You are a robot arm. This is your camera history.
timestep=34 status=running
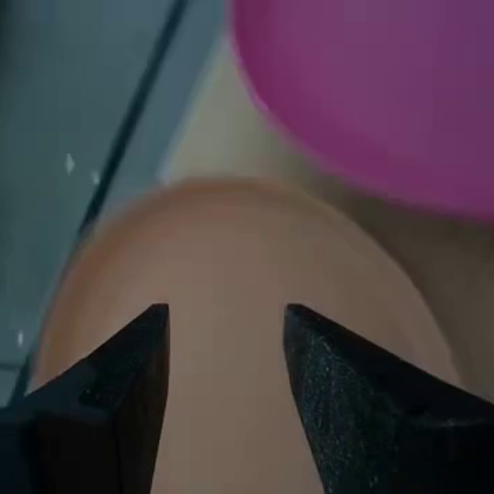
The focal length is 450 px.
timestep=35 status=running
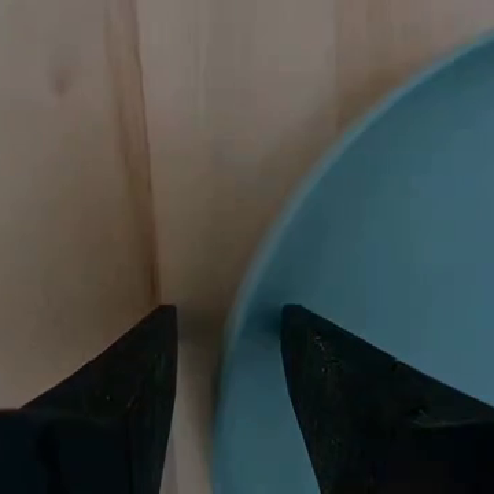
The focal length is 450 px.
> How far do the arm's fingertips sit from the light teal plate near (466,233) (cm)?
6.7 cm.
